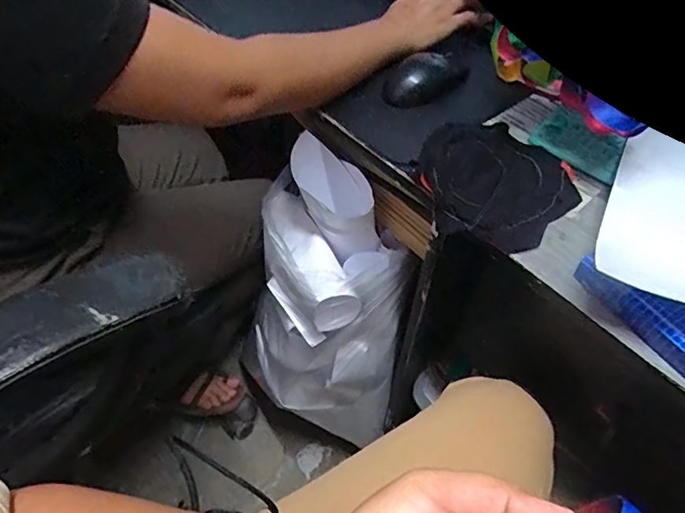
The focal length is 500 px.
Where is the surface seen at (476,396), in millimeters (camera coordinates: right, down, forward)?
(150, 157, 557)

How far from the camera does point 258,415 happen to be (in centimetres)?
100.4

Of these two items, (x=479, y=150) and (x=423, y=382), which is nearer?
(x=479, y=150)

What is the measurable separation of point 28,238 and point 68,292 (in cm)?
13.7

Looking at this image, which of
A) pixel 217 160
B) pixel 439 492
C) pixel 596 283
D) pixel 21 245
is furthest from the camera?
pixel 217 160

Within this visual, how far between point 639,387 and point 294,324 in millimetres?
382

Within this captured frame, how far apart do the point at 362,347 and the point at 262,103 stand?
1.105ft

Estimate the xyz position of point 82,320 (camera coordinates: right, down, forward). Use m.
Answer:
(-0.219, 0.054, 0.420)

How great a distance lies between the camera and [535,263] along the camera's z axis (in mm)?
433

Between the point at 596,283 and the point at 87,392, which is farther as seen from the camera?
the point at 87,392

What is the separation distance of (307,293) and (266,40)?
0.27 metres

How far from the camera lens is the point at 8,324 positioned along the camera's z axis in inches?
15.82

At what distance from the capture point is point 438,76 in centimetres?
58.6

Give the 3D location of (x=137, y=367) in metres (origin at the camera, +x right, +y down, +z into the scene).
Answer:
(-0.238, 0.128, 0.581)

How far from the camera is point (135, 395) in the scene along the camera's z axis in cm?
59.7

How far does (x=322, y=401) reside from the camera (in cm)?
74.0

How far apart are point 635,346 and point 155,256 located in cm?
44.0

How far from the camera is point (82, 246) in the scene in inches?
22.61

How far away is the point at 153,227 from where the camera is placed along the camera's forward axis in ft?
2.22

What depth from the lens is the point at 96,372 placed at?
0.57 metres

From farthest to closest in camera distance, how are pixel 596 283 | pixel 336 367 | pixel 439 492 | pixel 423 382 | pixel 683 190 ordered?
pixel 423 382 → pixel 336 367 → pixel 683 190 → pixel 596 283 → pixel 439 492

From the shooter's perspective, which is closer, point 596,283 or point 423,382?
point 596,283

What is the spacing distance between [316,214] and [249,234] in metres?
0.19
